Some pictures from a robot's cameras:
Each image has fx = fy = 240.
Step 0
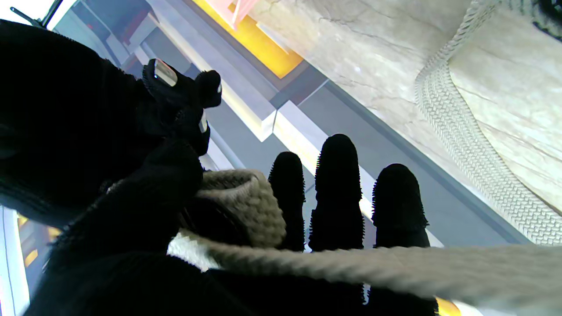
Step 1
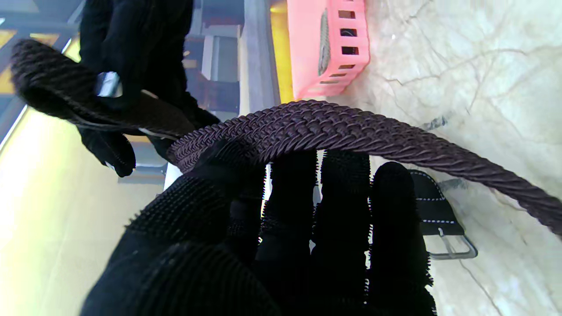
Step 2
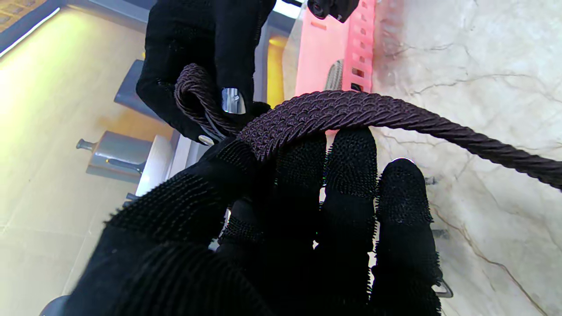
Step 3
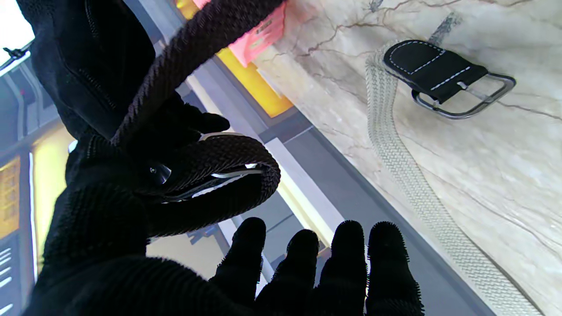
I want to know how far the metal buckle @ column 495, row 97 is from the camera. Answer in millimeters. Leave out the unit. 134
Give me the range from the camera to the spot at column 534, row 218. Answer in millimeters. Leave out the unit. 187
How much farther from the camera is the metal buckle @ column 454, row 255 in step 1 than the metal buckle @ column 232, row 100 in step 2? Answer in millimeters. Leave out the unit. 32
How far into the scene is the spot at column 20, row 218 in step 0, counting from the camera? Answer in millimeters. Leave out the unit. 643
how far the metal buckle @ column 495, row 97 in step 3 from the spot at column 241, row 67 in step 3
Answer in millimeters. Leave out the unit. 604
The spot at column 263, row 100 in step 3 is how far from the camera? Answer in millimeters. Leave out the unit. 588
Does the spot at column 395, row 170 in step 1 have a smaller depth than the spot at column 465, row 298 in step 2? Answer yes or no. Yes
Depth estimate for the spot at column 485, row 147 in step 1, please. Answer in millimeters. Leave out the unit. 163
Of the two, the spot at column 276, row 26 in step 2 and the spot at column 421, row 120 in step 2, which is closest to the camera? spot at column 421, row 120 in step 2
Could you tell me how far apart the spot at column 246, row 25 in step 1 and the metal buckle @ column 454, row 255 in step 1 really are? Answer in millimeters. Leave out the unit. 871
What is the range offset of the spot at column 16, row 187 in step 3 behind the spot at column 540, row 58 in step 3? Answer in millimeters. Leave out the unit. 461
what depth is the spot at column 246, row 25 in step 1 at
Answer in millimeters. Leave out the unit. 812
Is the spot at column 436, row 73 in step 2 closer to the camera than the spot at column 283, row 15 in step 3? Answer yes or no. Yes
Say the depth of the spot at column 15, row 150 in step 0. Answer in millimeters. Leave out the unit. 105
